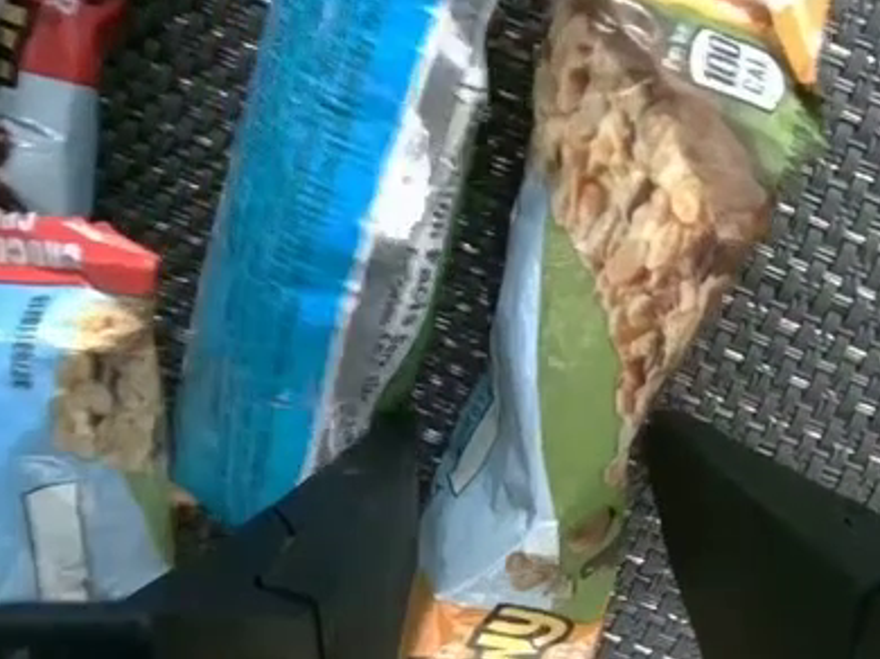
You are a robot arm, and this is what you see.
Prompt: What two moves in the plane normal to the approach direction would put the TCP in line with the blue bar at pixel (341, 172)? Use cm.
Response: 2.6 to the left; 4.3 up

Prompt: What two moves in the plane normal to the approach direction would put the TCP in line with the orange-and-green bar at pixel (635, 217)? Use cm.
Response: 0.6 to the right; 3.9 up

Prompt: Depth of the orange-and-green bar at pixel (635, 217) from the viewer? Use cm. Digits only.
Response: 8.0

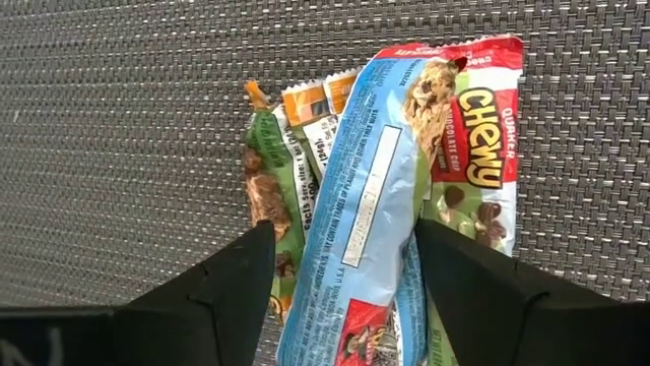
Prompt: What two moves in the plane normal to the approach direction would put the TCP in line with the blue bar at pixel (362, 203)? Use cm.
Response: 0.1 to the right; 1.3 up

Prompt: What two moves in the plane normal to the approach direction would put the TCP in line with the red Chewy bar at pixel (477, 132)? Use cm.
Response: 4.1 to the right; 3.2 up

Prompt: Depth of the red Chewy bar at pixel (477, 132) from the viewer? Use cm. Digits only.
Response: 10.9

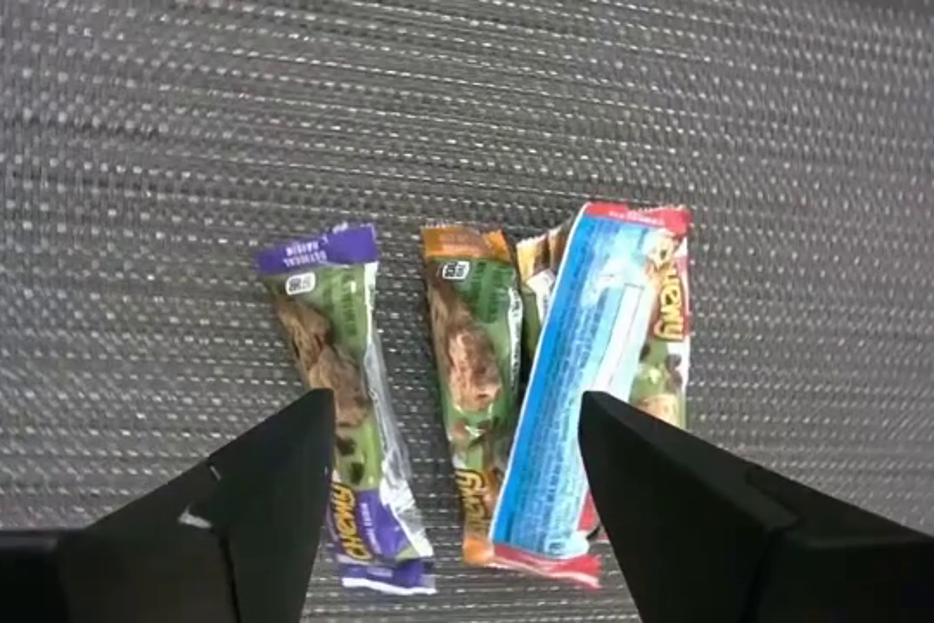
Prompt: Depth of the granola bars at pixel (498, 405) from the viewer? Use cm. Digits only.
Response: 19.7

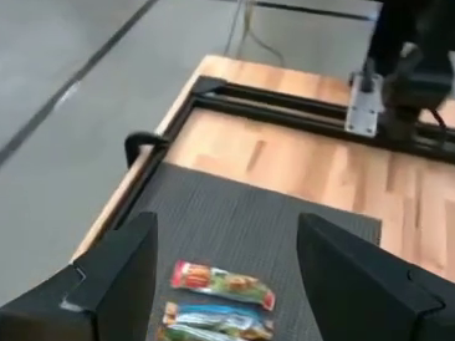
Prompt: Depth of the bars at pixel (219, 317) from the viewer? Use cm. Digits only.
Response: 48.6

